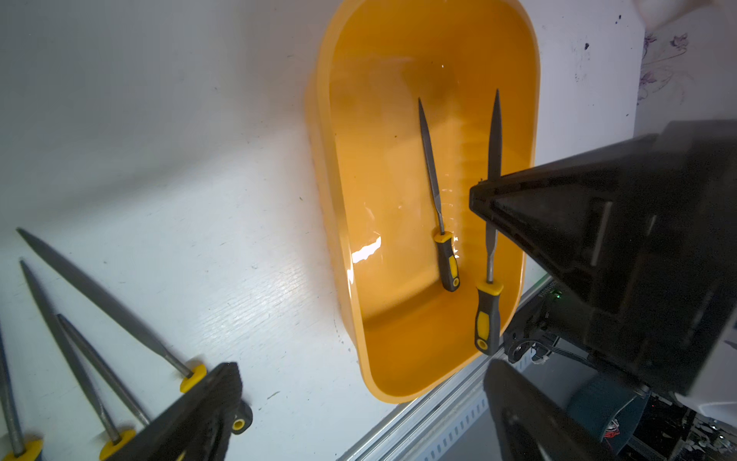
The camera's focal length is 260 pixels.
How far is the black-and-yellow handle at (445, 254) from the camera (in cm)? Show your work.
True size ~ 5.8 cm
Edges: (442, 234), (452, 291)
Apparent size = sqrt((452 - 442)**2 + (291 - 234)**2) = 58 px
Depth = focal length * true size / apparent size = 260 * 5.8 / 58 = 26.0 cm
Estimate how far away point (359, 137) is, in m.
0.193
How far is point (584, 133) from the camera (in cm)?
34.9
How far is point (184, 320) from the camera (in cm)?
16.7
